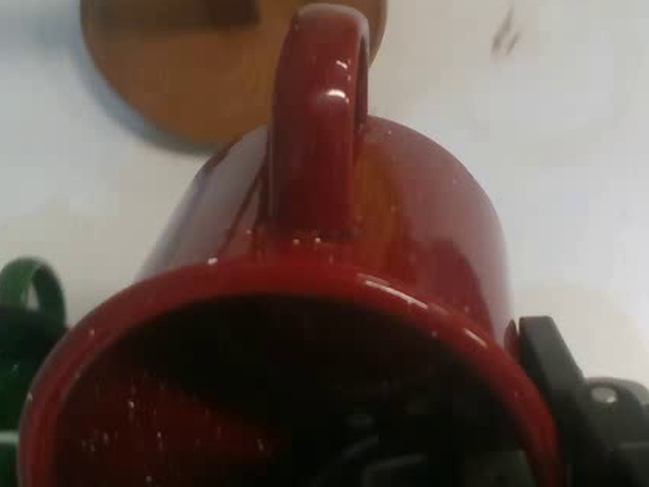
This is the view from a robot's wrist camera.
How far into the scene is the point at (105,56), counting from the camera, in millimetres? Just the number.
448
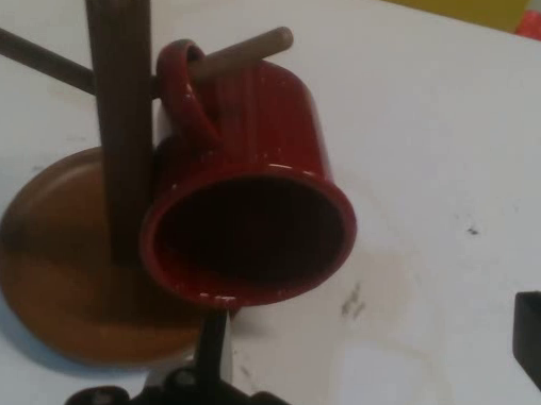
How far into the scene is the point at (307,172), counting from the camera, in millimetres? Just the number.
268
